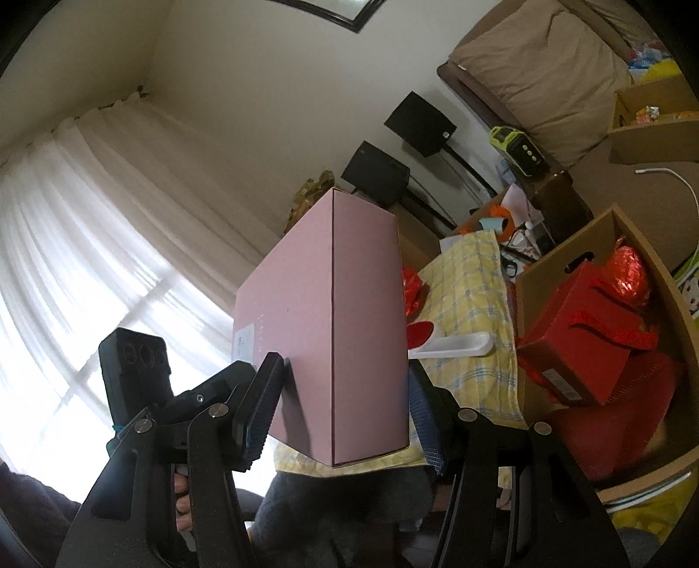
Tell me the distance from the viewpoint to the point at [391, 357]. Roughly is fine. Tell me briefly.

About 103 mm from the camera.

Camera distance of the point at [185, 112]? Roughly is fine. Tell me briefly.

Roughly 1177 mm from the viewpoint.

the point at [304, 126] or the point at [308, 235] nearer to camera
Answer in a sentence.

The point at [308, 235] is closer.

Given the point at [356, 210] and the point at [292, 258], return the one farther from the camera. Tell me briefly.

Looks like the point at [292, 258].

